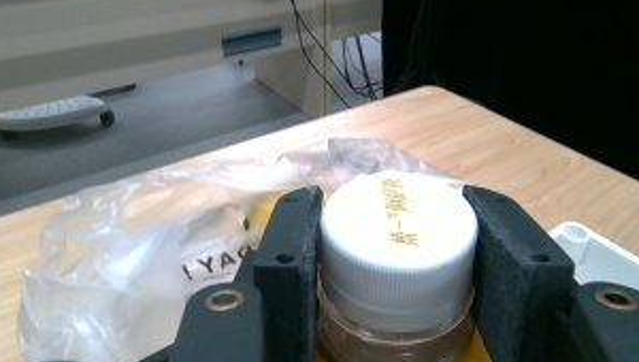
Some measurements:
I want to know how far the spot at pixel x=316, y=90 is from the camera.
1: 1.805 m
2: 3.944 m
1

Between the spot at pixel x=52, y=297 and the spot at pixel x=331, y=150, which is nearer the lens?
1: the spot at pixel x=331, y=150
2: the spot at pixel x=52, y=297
2

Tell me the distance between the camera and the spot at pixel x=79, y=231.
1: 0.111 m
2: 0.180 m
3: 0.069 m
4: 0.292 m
4

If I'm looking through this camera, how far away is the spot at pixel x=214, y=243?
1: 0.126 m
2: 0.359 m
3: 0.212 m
2

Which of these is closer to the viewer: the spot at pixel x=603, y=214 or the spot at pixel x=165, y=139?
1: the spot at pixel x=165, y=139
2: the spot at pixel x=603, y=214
2

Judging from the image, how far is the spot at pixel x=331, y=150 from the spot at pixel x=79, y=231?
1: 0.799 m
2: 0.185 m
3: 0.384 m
2

